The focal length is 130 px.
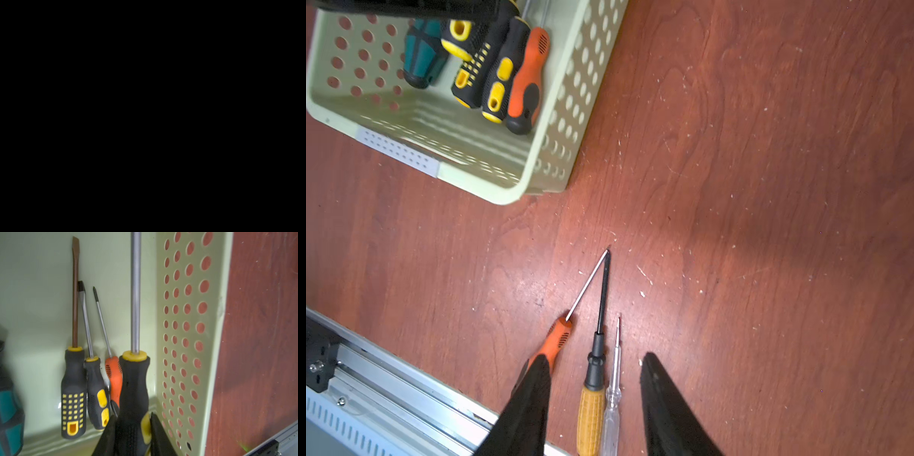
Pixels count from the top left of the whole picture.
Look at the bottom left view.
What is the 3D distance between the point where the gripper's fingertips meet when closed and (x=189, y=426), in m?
0.069

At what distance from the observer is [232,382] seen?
272 mm

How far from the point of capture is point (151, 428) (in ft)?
0.257

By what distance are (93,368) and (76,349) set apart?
1.00 inches

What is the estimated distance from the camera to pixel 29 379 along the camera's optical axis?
0.120 meters

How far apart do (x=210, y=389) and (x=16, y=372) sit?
18.6cm

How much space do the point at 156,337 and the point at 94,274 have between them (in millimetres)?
101

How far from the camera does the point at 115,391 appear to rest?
146 millimetres

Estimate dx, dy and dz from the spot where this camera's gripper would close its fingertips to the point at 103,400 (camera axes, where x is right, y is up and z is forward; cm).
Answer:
(-4.1, -0.8, 4.7)

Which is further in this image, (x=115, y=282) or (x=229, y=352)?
(x=229, y=352)

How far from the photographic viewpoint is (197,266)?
10.3cm

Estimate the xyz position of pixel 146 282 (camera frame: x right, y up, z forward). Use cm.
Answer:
(-0.4, 6.8, 15.1)

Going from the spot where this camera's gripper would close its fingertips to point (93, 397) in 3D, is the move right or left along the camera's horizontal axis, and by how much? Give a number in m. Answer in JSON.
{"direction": "left", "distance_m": 0.051}

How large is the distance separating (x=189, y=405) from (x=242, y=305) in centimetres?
19.4

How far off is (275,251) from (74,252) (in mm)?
306

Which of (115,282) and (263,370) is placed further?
(263,370)

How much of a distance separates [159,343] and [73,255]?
0.128 meters

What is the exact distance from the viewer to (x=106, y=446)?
6.1 centimetres

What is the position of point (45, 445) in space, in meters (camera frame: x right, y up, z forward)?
(-0.131, -0.119, 0.141)

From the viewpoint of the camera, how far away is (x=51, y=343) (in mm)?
122

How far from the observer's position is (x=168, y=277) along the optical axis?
13.5 centimetres

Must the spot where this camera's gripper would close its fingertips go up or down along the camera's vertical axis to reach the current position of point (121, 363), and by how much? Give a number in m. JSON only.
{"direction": "up", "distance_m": 0.042}

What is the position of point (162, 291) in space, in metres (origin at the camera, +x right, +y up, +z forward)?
(0.014, 0.057, 0.148)

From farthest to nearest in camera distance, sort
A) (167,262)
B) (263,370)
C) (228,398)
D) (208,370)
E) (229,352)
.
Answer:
1. (263,370)
2. (228,398)
3. (229,352)
4. (167,262)
5. (208,370)

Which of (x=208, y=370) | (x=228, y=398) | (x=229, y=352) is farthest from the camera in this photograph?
(x=228, y=398)

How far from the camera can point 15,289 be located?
4.01 inches

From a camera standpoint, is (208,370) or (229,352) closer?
(208,370)
